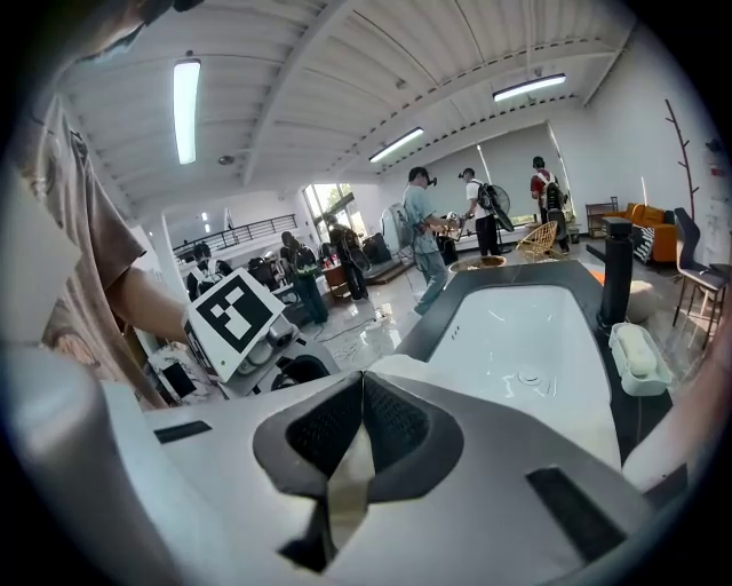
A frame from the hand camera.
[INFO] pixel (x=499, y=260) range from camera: 5 feet
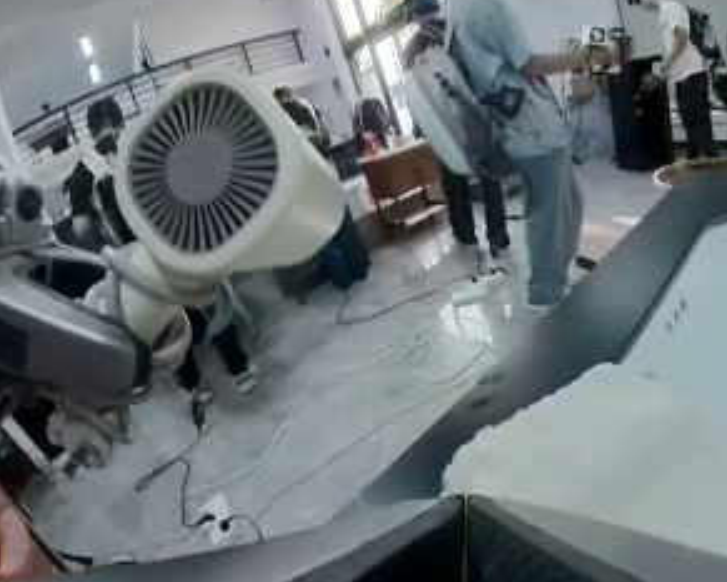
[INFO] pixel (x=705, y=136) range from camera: 7 feet
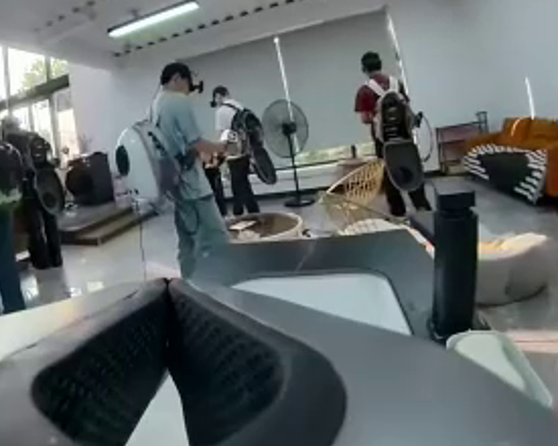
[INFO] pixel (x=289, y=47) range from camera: 14 feet
